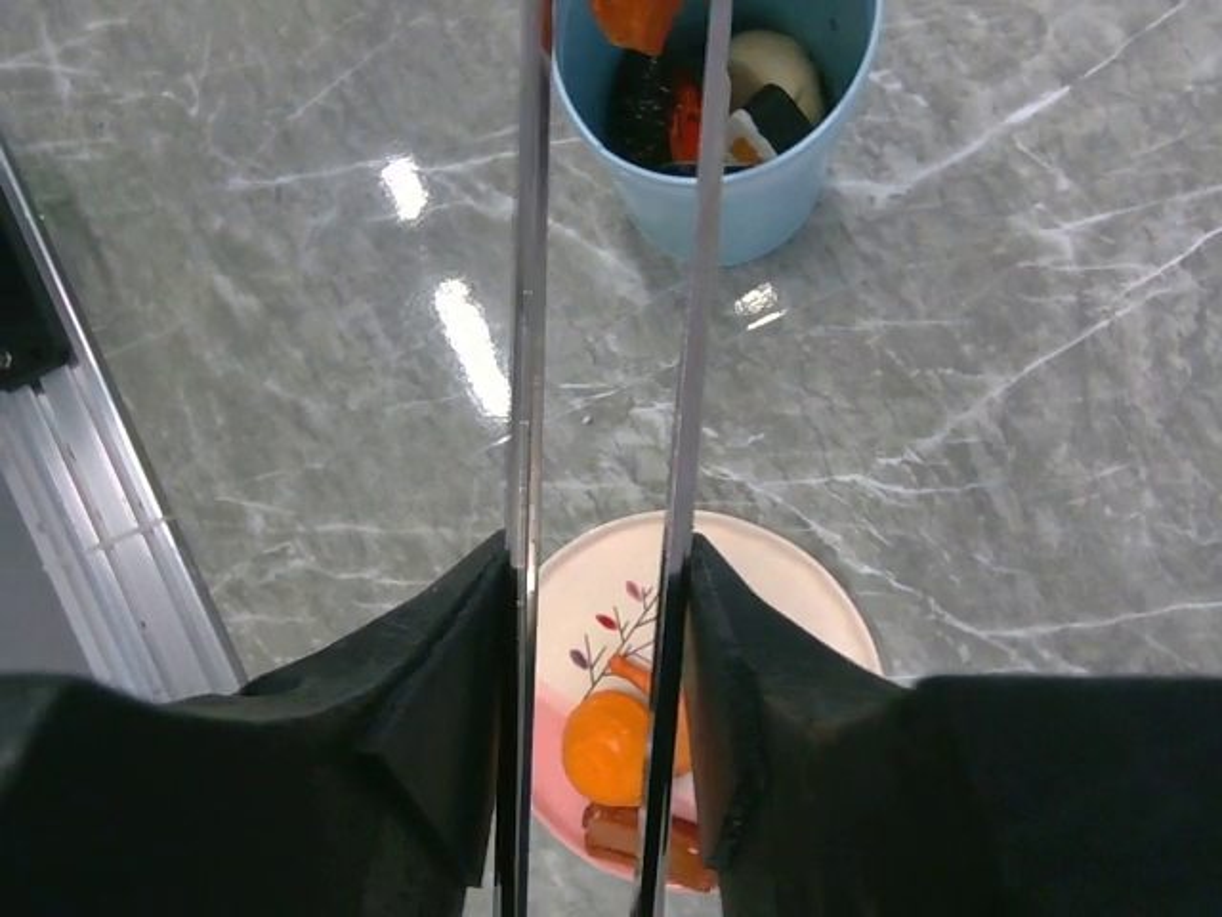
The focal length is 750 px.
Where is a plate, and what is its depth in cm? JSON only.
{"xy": [600, 581], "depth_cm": 40.3}
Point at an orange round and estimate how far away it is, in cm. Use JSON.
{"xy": [608, 725], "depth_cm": 38.1}
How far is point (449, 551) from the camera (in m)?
0.42
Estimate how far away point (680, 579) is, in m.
0.13
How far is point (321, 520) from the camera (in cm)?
43.2
